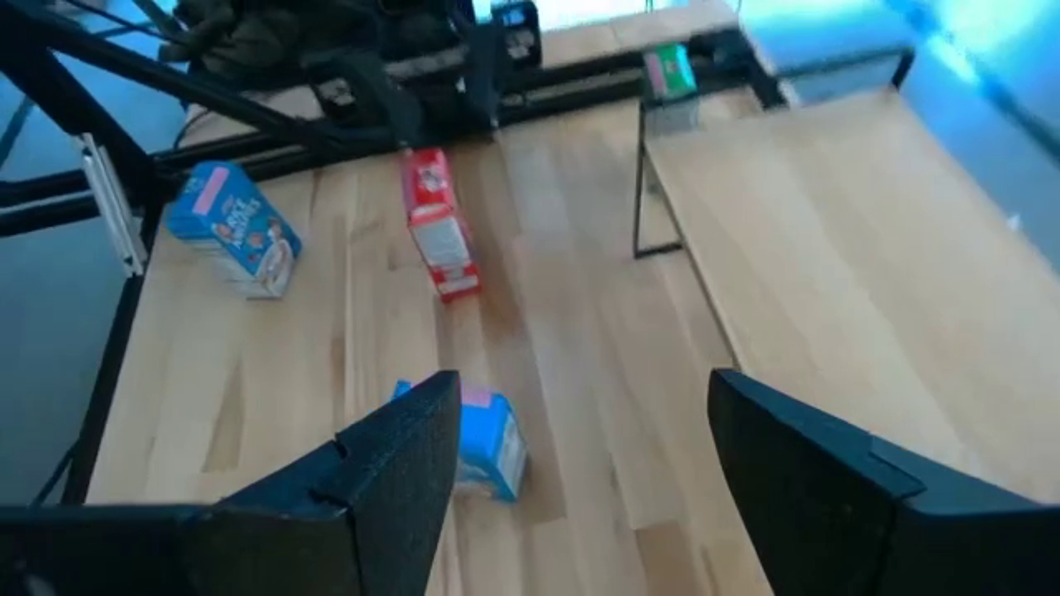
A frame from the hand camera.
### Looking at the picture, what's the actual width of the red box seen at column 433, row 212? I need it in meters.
0.041 meters

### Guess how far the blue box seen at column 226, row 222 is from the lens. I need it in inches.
18.8 inches

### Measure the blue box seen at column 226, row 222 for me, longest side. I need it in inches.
5.0 inches

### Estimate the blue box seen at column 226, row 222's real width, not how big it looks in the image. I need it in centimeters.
7.7 centimeters

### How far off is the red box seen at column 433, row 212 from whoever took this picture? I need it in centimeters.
42.8 centimeters

